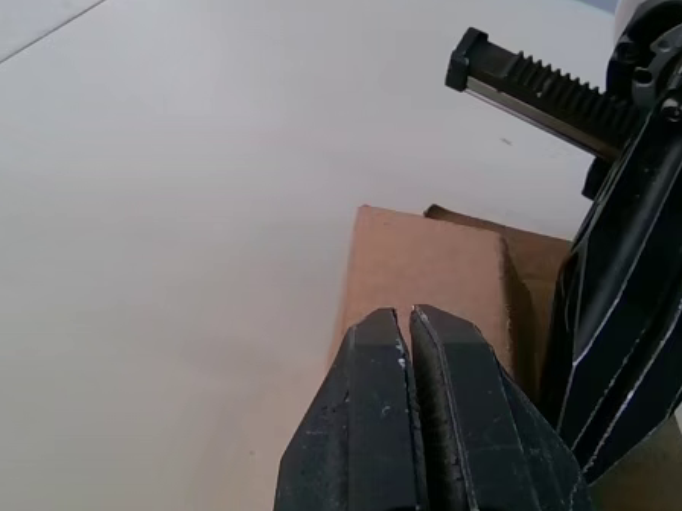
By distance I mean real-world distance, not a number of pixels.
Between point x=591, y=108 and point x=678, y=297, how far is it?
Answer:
5.9cm.
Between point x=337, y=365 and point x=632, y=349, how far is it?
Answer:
5.0cm.
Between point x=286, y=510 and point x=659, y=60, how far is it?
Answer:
10.9cm.
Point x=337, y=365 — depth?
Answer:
7.6cm.
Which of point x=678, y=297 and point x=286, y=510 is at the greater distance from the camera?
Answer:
Point x=678, y=297.
